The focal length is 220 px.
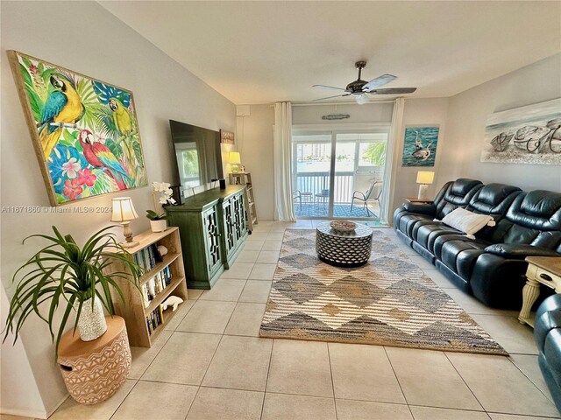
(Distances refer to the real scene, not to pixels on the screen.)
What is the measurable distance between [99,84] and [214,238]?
1.70m

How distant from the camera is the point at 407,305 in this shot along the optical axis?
2.16 metres

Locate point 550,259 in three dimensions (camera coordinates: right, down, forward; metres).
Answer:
(2.16, 0.40, 1.75)

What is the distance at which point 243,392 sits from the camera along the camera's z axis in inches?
54.5

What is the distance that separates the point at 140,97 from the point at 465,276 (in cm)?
363

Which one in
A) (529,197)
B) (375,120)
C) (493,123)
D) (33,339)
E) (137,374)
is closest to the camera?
(33,339)

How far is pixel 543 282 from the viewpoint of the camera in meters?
1.70

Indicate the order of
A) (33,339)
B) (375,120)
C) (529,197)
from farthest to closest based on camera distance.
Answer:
(375,120)
(529,197)
(33,339)

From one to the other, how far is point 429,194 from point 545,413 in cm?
407

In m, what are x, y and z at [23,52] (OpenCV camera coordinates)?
(-1.35, -0.83, 1.15)

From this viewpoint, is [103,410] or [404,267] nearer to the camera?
[103,410]

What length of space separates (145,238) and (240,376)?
129 centimetres

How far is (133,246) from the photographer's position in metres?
1.64

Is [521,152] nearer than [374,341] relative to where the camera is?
No

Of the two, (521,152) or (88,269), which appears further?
(521,152)

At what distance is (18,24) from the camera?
3.73ft

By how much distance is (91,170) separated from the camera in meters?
1.50

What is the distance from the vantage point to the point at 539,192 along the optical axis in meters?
2.35

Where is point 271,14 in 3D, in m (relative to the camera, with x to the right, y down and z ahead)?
(-0.07, -1.50, 1.67)

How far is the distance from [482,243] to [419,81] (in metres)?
2.43

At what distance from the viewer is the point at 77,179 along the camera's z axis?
55.1 inches

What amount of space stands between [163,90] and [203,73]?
2.72 ft

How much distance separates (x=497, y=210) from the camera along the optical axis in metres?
2.74
